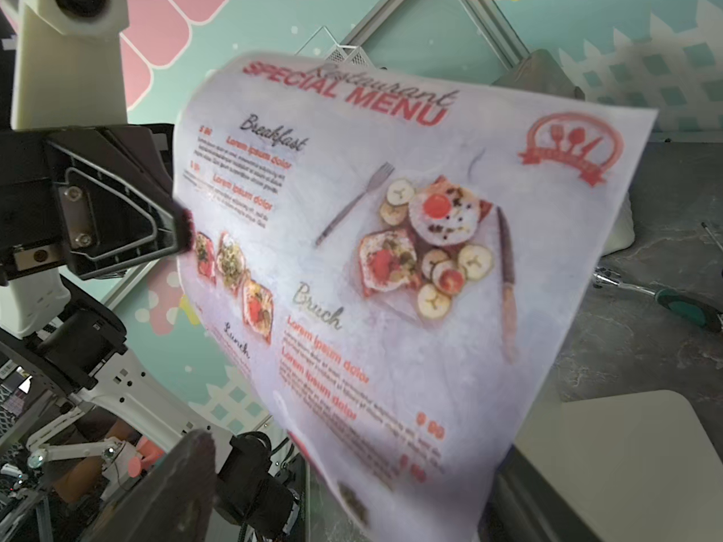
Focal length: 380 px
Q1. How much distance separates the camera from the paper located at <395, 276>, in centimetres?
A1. 9

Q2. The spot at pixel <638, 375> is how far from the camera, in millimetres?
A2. 378

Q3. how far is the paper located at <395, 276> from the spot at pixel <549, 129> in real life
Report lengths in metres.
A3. 0.04

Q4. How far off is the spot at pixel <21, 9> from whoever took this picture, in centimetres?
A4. 14

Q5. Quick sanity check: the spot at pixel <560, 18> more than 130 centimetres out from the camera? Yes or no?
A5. No.

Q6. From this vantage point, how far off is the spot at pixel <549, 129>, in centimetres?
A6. 8

